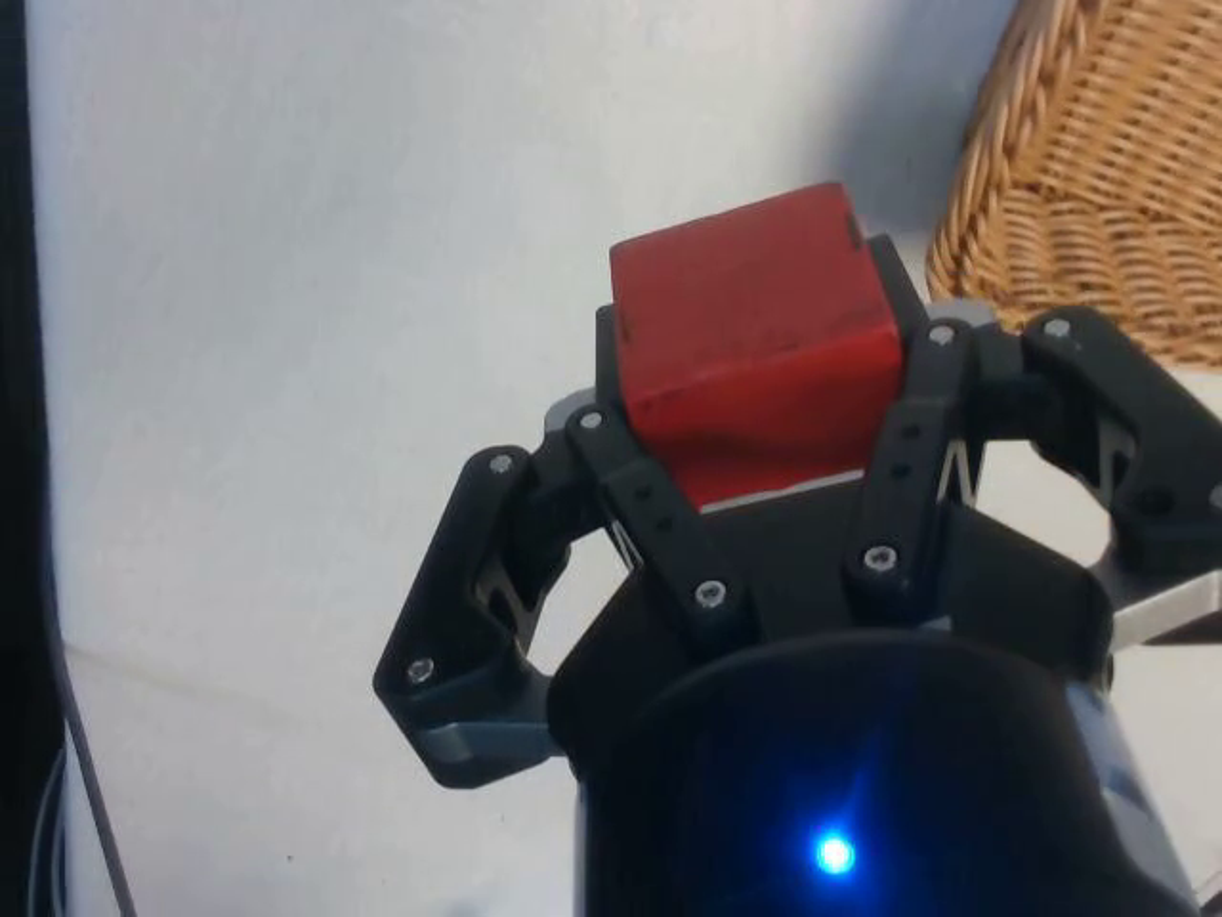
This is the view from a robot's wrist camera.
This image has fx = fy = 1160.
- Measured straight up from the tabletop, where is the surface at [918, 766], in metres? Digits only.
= 0.310
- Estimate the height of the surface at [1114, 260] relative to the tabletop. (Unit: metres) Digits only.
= 0.034
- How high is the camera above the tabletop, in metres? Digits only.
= 0.364
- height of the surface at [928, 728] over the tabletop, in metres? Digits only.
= 0.306
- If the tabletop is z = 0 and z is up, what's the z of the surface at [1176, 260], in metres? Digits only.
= 0.030
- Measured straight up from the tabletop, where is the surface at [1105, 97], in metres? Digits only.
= 0.015
